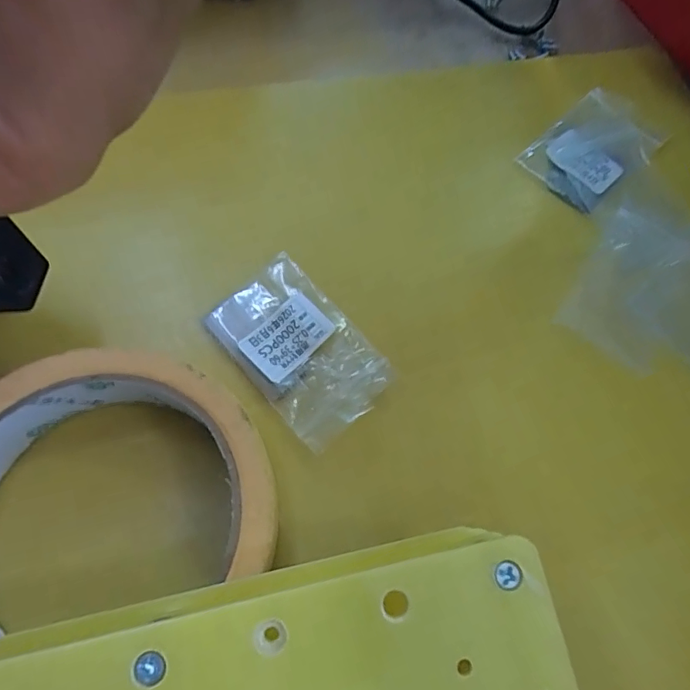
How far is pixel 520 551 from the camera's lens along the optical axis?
10.1 cm

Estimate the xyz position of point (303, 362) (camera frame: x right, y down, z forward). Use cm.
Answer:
(-1.4, 0.6, 17.3)

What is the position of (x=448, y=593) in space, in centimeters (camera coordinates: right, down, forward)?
(2.0, 4.9, 9.8)

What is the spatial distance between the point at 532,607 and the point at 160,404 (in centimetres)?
12.3

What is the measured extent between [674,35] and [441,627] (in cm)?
30.3

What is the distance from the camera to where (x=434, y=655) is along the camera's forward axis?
9.4 centimetres

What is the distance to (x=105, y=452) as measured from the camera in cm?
16.1

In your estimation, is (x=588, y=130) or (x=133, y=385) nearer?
(x=133, y=385)

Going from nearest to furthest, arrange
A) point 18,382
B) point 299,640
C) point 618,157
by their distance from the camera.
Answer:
point 299,640, point 18,382, point 618,157

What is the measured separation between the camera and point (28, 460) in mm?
158

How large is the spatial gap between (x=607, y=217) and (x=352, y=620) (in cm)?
18.2

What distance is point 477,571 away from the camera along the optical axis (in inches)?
3.92

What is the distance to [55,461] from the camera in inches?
6.26

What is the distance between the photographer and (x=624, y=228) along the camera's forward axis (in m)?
0.199

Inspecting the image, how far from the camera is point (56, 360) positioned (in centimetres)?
14.8

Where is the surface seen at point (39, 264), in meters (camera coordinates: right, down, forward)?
(-0.091, -0.024, 0.150)

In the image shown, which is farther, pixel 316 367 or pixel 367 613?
pixel 316 367

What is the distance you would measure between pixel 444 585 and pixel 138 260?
0.224 meters

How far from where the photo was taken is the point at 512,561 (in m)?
0.101

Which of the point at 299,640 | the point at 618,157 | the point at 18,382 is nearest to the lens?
the point at 299,640

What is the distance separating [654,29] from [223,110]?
225 millimetres

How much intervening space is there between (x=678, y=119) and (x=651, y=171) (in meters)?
0.045

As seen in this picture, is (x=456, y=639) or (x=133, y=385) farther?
(x=133, y=385)
